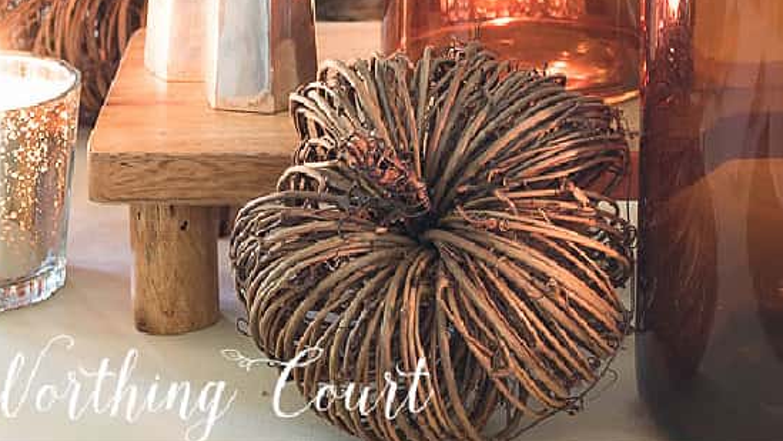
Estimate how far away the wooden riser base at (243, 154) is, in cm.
120.0
